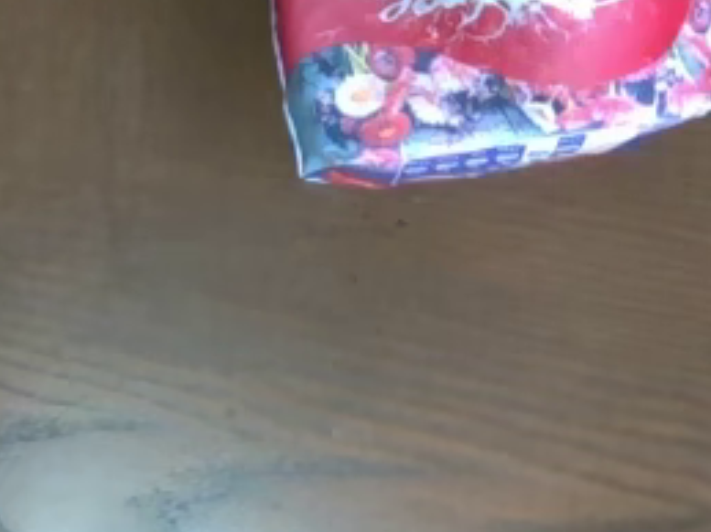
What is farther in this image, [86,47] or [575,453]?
[575,453]

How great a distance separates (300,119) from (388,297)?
0.082 m

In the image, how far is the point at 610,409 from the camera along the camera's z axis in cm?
35.5

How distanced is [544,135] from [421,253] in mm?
70

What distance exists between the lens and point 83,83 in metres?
0.325

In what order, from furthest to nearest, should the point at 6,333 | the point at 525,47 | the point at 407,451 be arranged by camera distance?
the point at 407,451 > the point at 6,333 > the point at 525,47

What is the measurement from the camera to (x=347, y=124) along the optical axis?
284 millimetres

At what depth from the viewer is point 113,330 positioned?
0.326 metres

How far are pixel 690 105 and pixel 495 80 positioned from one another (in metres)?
0.060

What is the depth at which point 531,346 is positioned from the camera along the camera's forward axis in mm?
350

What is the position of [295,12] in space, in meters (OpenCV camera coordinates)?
(-0.020, -0.079, 0.287)

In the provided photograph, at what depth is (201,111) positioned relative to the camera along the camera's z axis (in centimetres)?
33.2

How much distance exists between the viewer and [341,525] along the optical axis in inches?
13.37

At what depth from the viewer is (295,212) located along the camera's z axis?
0.337 meters

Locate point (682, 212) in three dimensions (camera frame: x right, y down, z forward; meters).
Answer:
(0.115, -0.019, 0.359)

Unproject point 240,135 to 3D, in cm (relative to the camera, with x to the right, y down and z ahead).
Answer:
(-4.4, -4.8, 33.4)

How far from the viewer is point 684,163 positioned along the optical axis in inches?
14.13

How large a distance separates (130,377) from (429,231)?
124mm

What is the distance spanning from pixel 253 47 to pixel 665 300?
17.8 cm

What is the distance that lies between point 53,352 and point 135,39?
0.121 m

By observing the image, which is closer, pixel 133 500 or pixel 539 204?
pixel 133 500

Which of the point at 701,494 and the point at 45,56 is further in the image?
the point at 701,494

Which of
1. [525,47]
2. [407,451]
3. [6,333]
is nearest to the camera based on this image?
[525,47]
